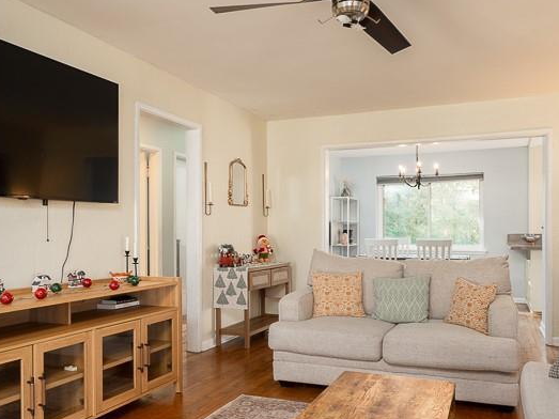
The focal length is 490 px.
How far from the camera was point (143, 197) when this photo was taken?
5.69 metres

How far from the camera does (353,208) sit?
8734 mm

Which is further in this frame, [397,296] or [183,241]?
[183,241]

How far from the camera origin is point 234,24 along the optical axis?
3.23 m

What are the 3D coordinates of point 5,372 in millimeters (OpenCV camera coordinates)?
(-1281, 770, 2308)

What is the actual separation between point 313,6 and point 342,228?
537cm

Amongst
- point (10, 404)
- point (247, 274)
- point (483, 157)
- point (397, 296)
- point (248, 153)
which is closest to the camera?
point (10, 404)

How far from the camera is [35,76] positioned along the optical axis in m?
2.94

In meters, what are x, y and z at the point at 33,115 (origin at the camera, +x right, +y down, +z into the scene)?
(-1.41, -0.53, 2.91)

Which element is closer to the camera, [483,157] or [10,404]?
[10,404]

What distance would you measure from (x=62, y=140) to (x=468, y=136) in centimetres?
385

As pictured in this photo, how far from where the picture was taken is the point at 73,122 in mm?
3186

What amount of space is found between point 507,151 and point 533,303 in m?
2.47

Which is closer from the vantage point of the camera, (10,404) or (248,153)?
(10,404)

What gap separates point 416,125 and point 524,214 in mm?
3377

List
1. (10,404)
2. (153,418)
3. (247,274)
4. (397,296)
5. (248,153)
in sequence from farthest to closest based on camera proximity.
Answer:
(248,153), (247,274), (397,296), (153,418), (10,404)

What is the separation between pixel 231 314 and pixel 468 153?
16.3 feet

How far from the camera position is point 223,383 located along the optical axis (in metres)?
3.64

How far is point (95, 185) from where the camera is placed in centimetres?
336

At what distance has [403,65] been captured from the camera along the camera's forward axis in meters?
3.97

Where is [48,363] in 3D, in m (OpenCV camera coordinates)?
(-1.18, 0.80, 2.52)

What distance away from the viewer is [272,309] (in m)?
5.83

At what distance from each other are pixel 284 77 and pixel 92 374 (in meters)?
2.83
